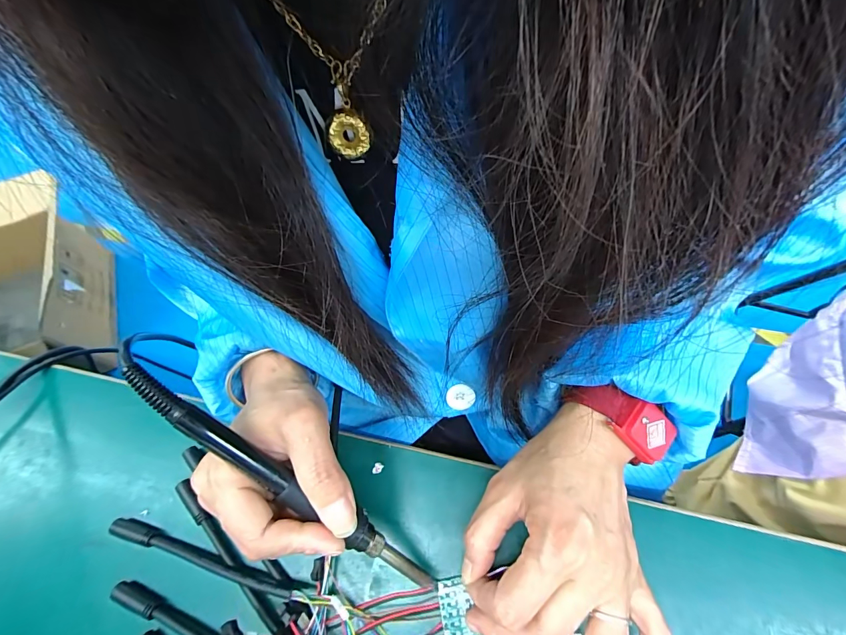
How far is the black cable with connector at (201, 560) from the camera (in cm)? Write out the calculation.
Edge pixels: (112, 521), (297, 590)
Actual size: about 13.1 cm
Size in pixels = sqrt((297 - 112)^2 + (590 - 521)^2) = 197 px
Focal length: about 370 px
Depth = focal length * actual size / size in pixels = 370 * 13.1 / 197 = 24.6 cm
